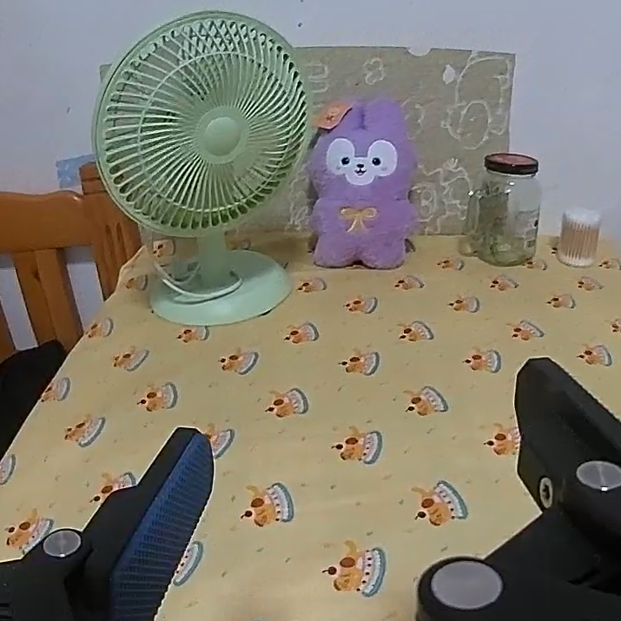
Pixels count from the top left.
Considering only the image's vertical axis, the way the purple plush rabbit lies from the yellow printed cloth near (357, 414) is up.
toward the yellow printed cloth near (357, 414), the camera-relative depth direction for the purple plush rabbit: closer
